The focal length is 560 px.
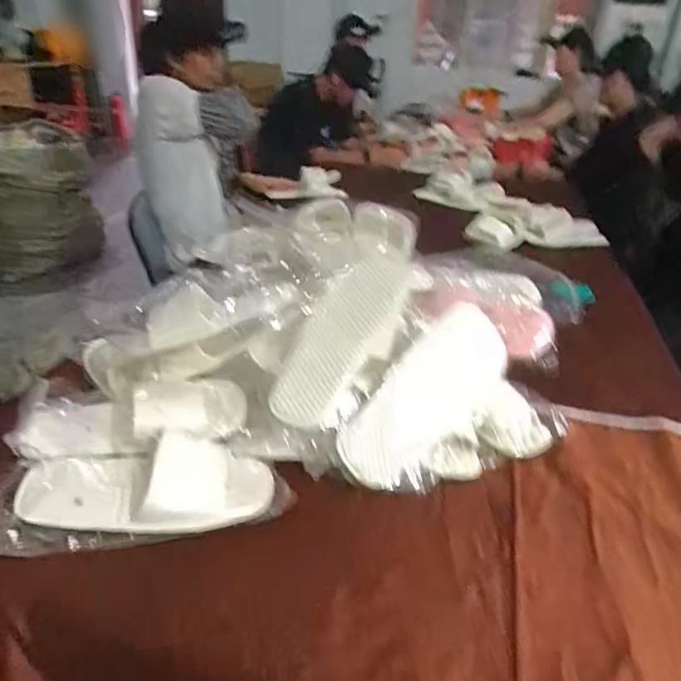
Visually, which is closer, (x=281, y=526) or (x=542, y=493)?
(x=281, y=526)

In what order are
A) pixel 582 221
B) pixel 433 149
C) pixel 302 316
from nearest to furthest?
pixel 302 316 < pixel 582 221 < pixel 433 149

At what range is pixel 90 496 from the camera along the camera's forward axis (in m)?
0.616

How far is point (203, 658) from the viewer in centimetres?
55.0

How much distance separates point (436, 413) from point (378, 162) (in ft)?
6.442

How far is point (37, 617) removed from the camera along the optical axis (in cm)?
53.6

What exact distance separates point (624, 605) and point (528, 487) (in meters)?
0.162

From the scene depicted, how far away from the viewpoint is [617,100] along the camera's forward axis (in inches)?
86.61

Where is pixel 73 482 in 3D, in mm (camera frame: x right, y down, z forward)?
(-297, 158, 622)

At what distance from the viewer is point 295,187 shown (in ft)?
5.889

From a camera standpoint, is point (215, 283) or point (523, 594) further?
point (215, 283)

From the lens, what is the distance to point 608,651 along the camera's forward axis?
52.0 centimetres

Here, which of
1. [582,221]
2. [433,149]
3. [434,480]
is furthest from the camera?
[433,149]

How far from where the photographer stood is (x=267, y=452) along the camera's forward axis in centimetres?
70.1

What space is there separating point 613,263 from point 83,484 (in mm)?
1402

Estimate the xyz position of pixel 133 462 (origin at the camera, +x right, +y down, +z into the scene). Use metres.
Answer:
(-0.250, 0.147, 0.673)

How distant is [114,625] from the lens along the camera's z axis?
0.545 meters

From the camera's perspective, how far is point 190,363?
28.41 inches

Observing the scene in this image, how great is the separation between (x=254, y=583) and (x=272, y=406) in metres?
0.204

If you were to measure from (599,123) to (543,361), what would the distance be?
6.410 ft

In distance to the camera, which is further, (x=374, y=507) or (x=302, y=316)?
(x=302, y=316)

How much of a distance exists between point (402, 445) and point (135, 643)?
34.1cm

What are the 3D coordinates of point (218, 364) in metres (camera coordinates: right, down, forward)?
(-0.157, 0.032, 0.722)
